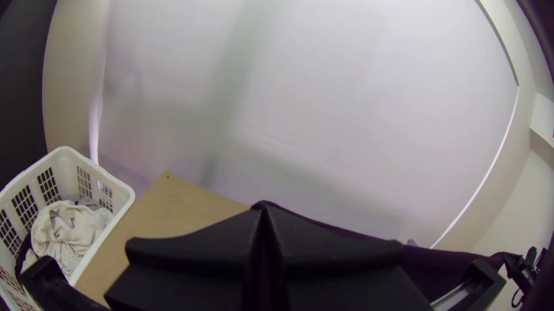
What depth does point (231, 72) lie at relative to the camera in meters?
0.515

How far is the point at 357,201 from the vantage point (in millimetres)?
679

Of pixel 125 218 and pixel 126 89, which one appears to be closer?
pixel 125 218

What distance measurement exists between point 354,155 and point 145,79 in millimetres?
722

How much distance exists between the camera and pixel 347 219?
713 mm

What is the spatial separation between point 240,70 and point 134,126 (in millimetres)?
425

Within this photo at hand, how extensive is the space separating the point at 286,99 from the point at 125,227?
545 millimetres

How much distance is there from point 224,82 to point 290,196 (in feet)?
1.424

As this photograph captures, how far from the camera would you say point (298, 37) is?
45.4cm

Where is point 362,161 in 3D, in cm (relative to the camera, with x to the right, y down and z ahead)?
(33.5, 0.8, 61.3)

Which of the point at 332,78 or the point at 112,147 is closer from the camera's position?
the point at 332,78

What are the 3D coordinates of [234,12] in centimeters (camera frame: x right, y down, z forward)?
(-7.8, -39.5, 42.7)

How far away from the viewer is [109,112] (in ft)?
1.862

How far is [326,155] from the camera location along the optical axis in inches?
24.26

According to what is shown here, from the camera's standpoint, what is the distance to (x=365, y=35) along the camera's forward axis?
426mm

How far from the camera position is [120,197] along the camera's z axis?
48.2 centimetres

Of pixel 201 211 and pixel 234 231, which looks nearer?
pixel 234 231

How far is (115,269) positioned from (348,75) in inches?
29.59

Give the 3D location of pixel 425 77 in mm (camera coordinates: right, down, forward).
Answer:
(531, -268, 446)

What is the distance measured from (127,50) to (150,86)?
16.3 centimetres

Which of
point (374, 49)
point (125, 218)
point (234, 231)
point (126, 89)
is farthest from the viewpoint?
point (126, 89)

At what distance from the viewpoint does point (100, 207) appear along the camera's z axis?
497 mm

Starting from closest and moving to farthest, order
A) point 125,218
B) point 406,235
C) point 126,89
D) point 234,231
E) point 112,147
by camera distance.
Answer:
1. point 234,231
2. point 125,218
3. point 126,89
4. point 112,147
5. point 406,235
